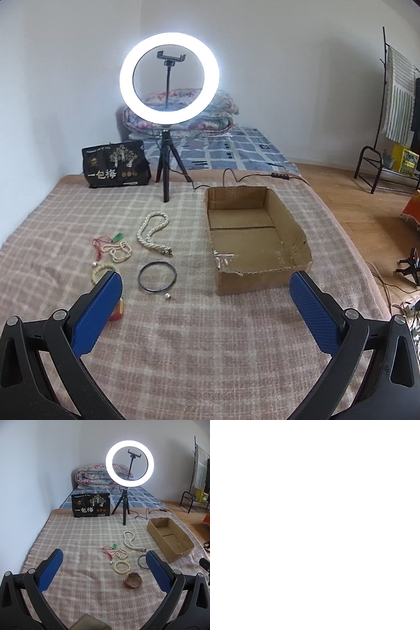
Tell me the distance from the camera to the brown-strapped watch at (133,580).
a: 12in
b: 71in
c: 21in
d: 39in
a

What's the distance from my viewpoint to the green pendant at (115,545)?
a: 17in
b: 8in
a

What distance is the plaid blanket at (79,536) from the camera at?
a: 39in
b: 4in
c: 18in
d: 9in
c

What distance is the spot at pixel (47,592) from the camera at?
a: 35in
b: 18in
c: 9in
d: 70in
c

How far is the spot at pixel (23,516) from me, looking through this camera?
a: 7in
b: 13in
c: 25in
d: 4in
b

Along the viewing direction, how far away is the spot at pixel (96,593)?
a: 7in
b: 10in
b

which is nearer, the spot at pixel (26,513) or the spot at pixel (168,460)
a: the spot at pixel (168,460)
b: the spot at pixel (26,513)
b

